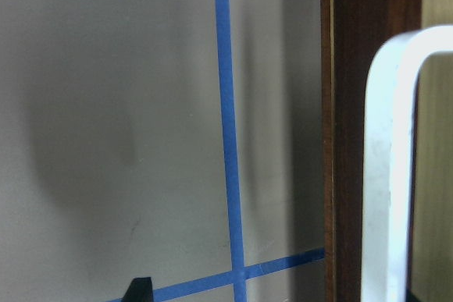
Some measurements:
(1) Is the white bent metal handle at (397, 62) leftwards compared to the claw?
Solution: no
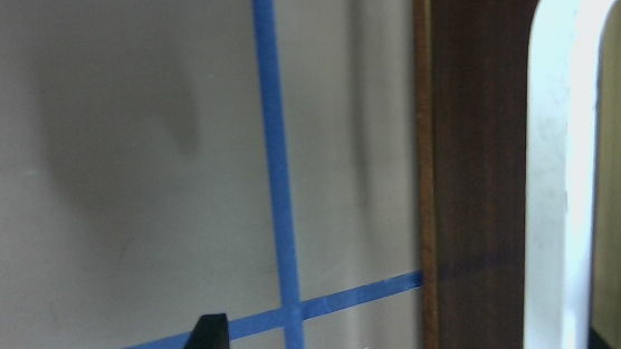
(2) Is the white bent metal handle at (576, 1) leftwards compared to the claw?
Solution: no
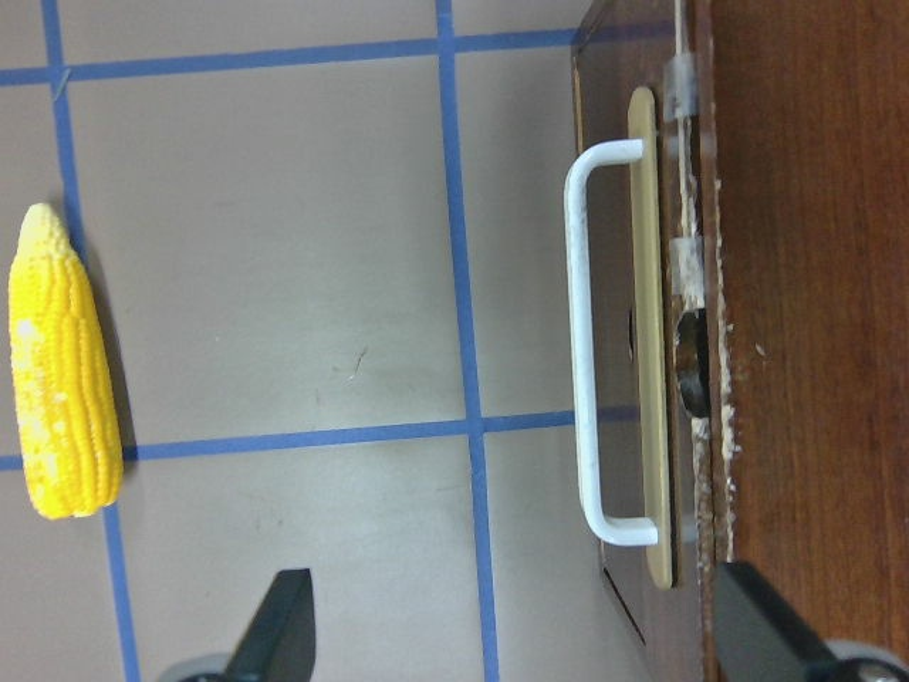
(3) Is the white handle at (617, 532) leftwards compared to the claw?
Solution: no
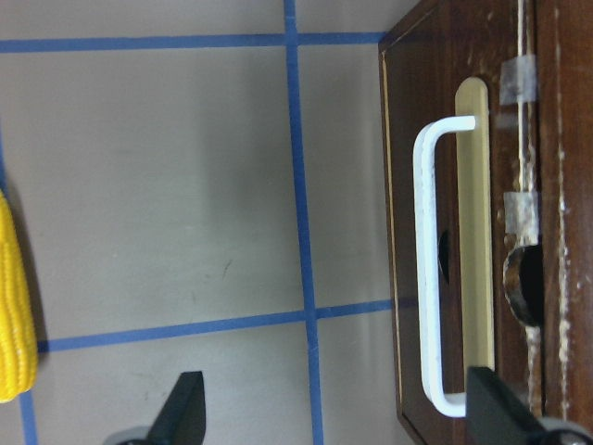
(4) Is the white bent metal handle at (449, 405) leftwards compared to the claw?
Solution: no
